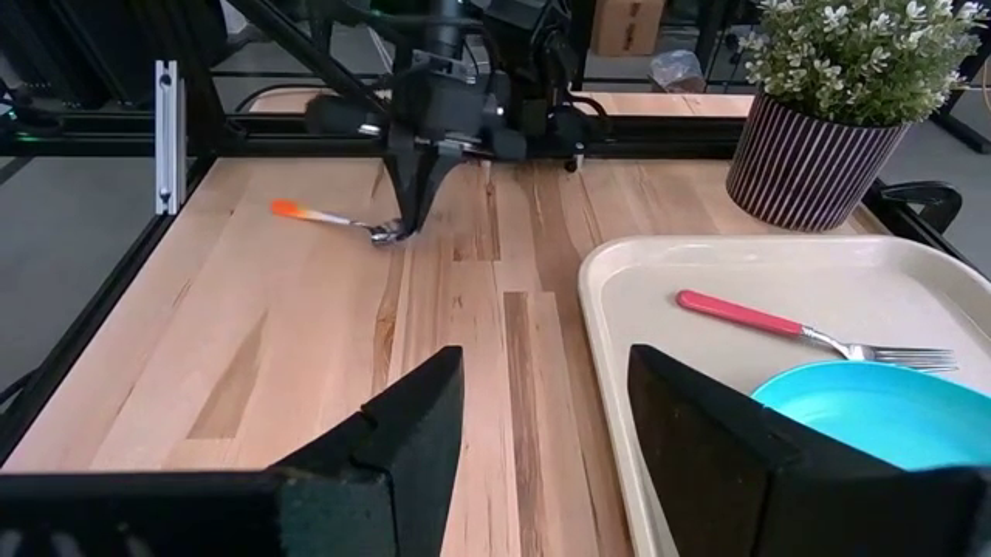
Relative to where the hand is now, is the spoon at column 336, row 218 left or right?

left

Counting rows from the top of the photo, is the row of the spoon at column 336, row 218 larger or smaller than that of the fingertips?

smaller

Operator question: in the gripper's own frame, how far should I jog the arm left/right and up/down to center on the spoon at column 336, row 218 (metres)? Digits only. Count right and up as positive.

[-0.175, -0.061]

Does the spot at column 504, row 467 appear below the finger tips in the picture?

yes

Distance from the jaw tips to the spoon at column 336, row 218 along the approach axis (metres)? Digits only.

0.378

